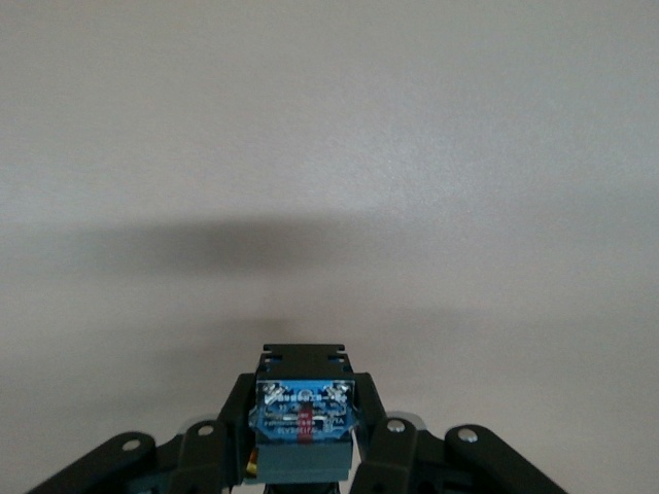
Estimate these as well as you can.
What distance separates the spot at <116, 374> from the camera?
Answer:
0.225 meters
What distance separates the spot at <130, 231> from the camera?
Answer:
0.217 meters
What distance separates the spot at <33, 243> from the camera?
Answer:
0.216 meters
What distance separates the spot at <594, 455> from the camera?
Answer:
0.237 meters
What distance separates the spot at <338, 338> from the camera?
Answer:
0.226 meters
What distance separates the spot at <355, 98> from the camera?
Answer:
0.213 meters
